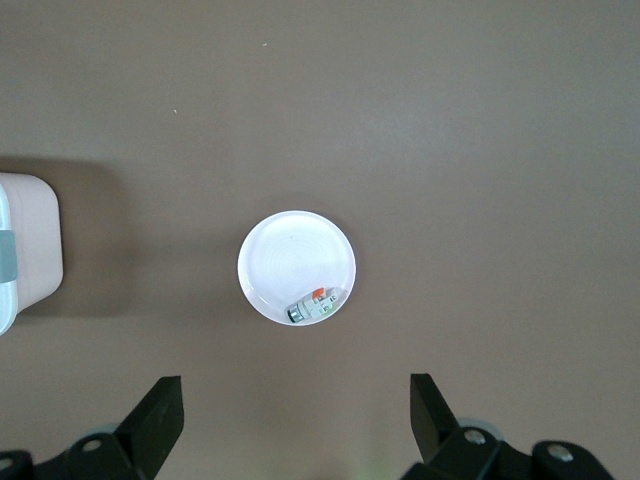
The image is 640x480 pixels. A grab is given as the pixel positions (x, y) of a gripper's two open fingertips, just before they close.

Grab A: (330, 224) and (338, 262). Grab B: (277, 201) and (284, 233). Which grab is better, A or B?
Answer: B

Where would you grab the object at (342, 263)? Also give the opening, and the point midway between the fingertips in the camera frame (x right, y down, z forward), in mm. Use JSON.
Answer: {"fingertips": [[317, 261], [366, 267]], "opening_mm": 78, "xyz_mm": [31, 36, 621]}

